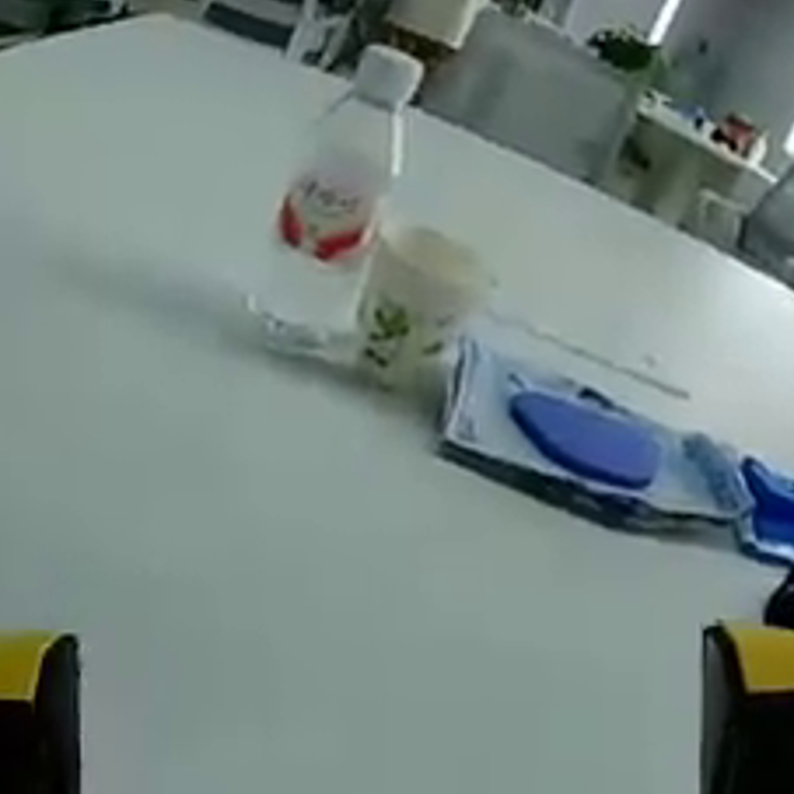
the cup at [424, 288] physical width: 0.056 m.
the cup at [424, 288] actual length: 0.092 m.
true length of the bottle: 0.174 m.
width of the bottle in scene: 0.047 m.
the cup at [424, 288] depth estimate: 0.393 m.
